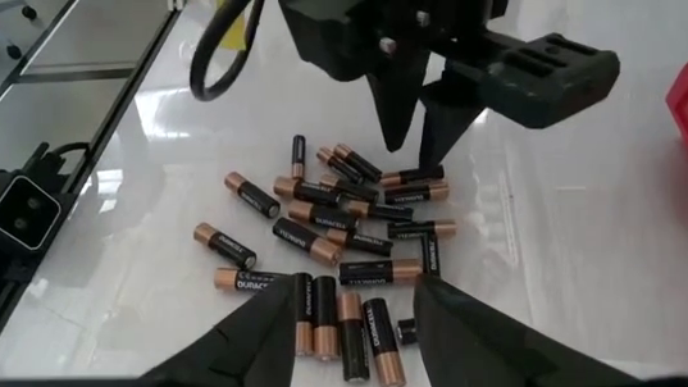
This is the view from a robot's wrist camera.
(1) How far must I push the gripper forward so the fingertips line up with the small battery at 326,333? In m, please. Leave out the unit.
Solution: 0.100
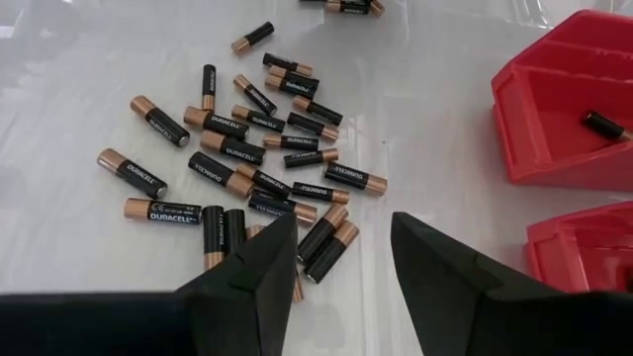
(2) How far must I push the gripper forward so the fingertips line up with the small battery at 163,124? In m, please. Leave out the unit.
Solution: 0.138
